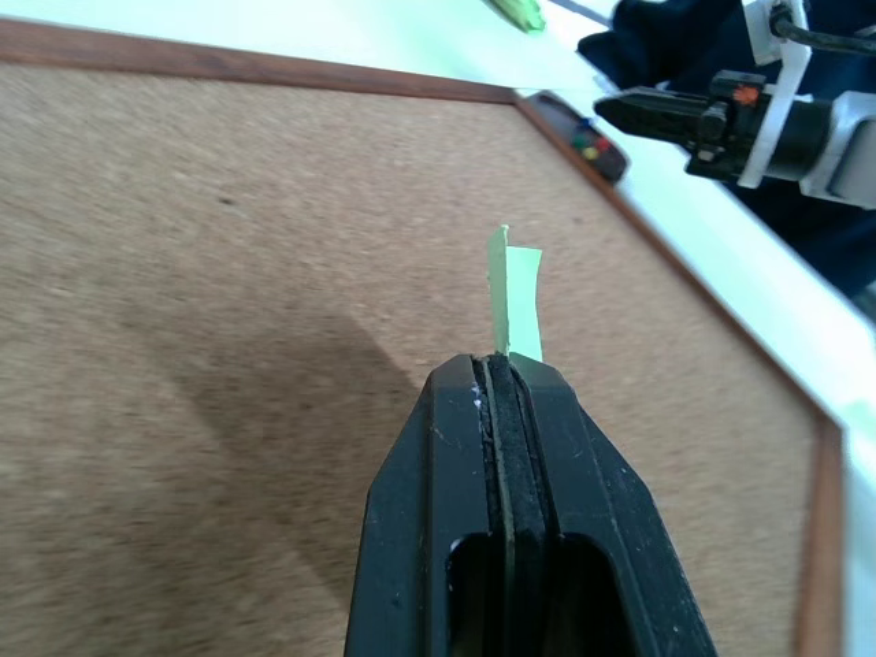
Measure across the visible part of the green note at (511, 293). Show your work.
Physical size ≈ 1.1 cm
Endpoints: (491, 294), (536, 293)
Apparent size = sqrt((536 - 491)^2 + (294 - 293)^2) = 45 px
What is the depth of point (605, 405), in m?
0.191
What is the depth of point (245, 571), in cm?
9.4
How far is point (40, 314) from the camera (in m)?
0.102
